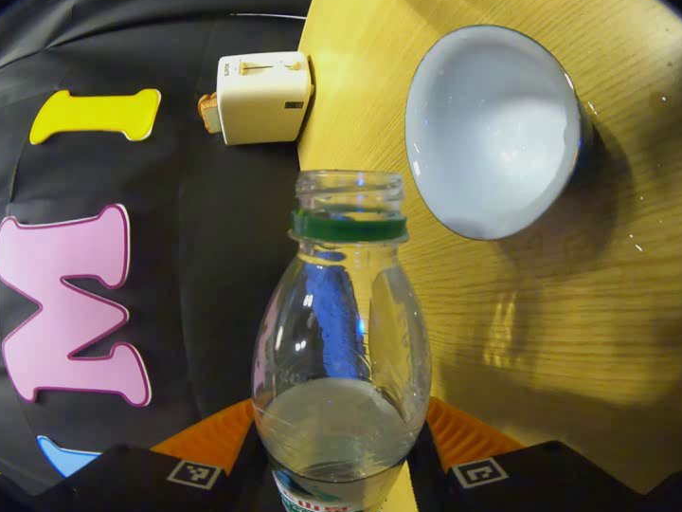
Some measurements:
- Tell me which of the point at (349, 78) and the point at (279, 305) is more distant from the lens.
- the point at (349, 78)
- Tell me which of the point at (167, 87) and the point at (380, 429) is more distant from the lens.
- the point at (167, 87)
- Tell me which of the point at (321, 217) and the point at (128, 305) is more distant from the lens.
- the point at (128, 305)
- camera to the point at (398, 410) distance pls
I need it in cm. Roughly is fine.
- 8 centimeters
